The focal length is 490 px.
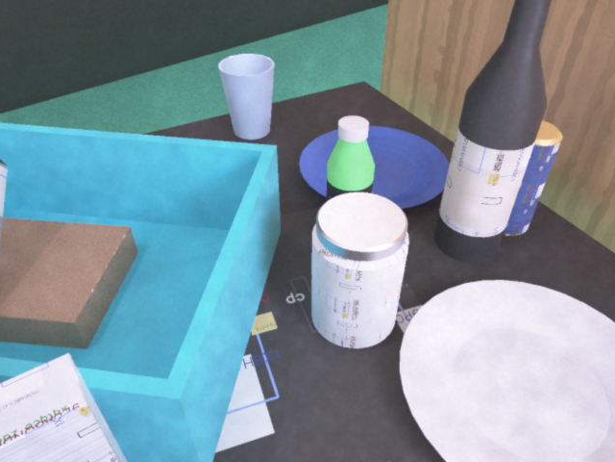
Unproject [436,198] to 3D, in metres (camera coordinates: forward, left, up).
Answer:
(0.658, -0.173, 0.043)

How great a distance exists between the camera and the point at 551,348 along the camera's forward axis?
470 mm

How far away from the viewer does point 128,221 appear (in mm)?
616

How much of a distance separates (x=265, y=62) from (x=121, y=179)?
0.301 meters

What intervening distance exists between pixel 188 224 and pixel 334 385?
0.277 meters

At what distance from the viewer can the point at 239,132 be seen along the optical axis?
0.770 m

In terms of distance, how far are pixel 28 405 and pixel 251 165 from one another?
342 mm

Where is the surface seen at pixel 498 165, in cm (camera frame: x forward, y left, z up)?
(47.9, -18.6, 6.4)

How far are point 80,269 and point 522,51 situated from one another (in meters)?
0.463

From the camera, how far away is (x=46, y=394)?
0.802ft

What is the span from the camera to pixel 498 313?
497 millimetres

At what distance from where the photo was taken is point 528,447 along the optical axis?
15.69 inches

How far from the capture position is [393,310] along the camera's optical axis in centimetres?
45.9

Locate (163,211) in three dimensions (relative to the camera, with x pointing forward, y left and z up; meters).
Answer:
(0.600, 0.173, 0.024)

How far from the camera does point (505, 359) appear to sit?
461 millimetres

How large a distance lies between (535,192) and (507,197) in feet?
0.227

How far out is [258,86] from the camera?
0.710 metres

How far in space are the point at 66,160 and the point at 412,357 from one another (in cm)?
43.7
